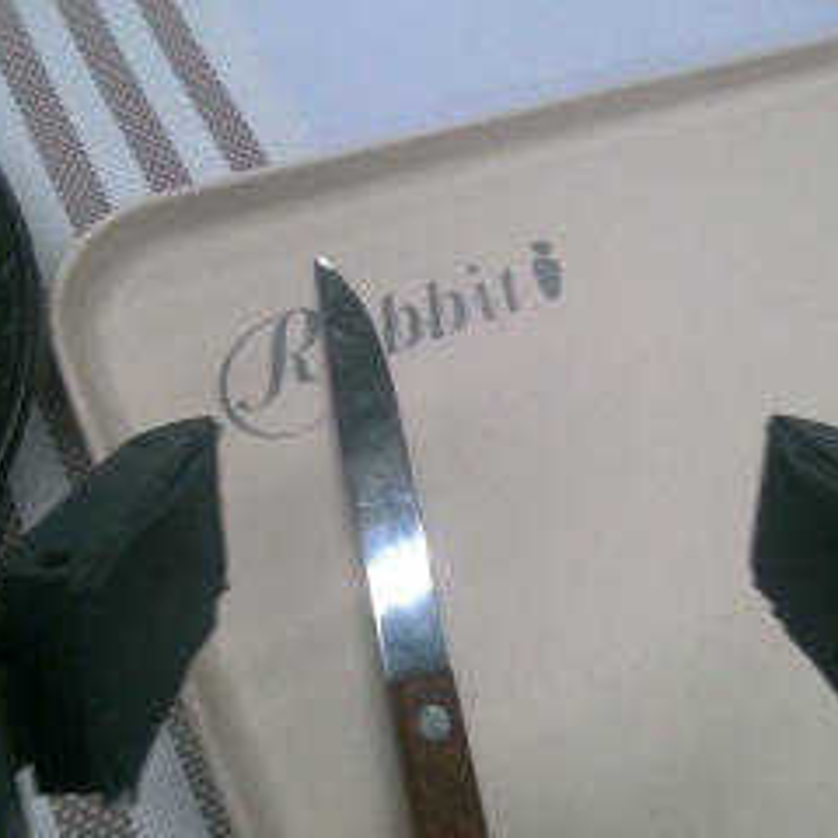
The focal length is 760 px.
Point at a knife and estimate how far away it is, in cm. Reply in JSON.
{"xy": [441, 780], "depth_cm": 14.5}
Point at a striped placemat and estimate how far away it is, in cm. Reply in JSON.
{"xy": [109, 96], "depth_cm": 21.7}
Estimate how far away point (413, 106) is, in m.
0.238
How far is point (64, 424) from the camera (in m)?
0.170
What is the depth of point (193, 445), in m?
0.093
